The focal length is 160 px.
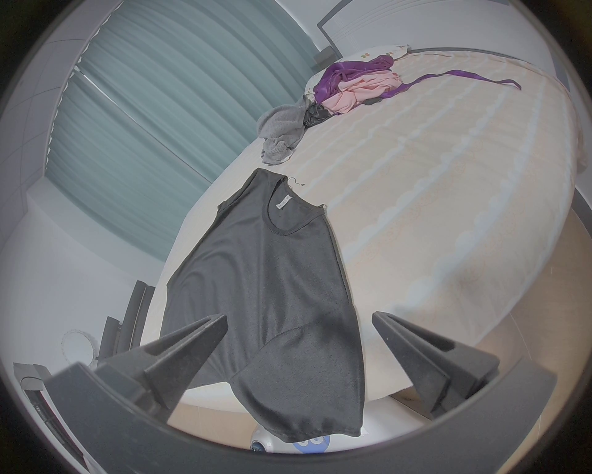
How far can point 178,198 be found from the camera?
1558 mm

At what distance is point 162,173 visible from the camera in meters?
1.33

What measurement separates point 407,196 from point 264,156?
42.7 centimetres

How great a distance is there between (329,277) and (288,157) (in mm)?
359

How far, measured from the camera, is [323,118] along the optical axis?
1.420 ft

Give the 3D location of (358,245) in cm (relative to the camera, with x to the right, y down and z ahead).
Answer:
(6.8, 0.9, 16.4)

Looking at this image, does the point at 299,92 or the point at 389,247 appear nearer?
the point at 389,247

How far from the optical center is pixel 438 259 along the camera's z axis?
0.10 meters

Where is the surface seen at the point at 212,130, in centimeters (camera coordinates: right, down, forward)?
(-79.0, -101.0, 123.4)

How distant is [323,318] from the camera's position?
13.8 cm

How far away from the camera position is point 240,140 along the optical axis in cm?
136.7

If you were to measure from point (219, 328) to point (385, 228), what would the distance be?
0.550 ft

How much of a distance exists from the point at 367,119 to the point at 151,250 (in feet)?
9.44

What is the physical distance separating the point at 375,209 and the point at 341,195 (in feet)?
0.20

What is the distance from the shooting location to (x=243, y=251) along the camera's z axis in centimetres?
29.3

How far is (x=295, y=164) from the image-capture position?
0.36 metres

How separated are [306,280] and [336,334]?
6.8 centimetres

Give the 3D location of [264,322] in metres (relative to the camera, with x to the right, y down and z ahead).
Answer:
(-0.037, 0.101, 0.175)

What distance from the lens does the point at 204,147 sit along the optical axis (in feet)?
4.31

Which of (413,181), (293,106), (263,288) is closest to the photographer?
(413,181)

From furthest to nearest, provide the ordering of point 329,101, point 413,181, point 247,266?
point 329,101 → point 247,266 → point 413,181

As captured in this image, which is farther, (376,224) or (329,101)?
(329,101)

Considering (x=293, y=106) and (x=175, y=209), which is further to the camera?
(x=175, y=209)
